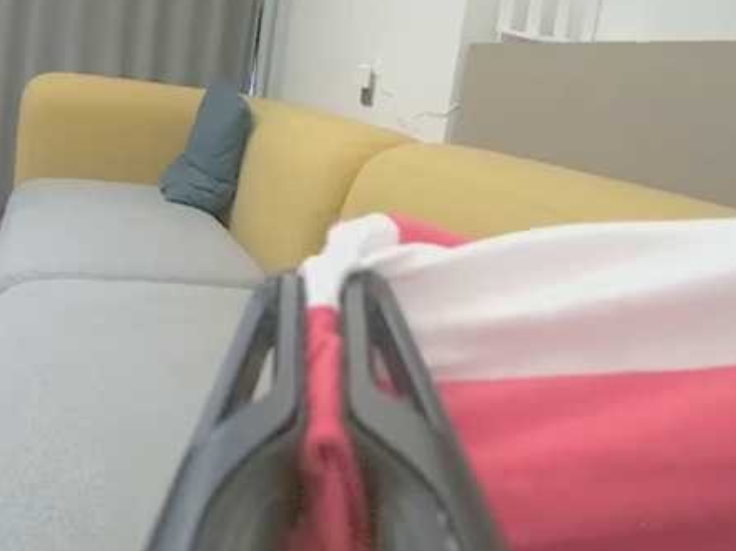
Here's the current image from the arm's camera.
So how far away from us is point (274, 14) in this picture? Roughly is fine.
About 3.3 metres.
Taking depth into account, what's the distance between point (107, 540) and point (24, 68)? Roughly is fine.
Close to 3.0 metres.
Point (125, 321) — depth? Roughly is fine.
It's roughly 1.2 metres from the lens.
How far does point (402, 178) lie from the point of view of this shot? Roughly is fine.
1.3 metres.
